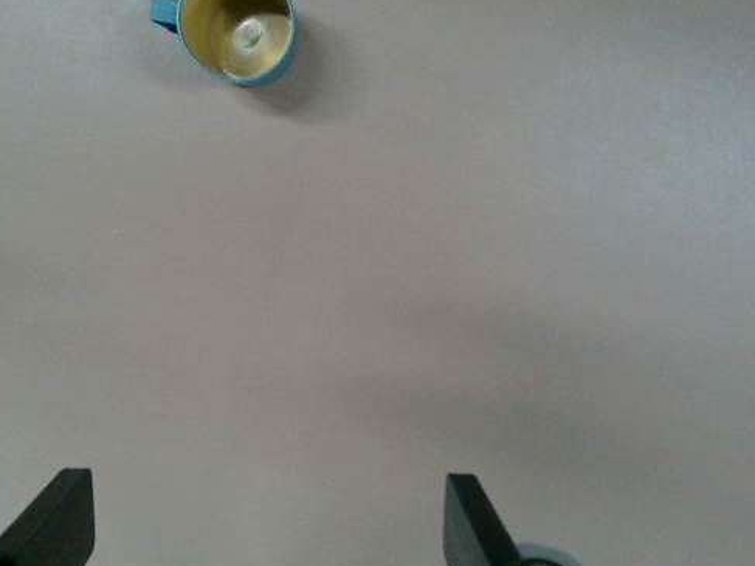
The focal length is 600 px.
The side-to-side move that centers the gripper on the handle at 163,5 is 9 cm left.
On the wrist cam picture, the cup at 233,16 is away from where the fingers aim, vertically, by 23 cm up.
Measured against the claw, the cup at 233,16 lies left.
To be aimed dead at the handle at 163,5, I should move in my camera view up.
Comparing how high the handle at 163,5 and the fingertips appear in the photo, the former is higher.
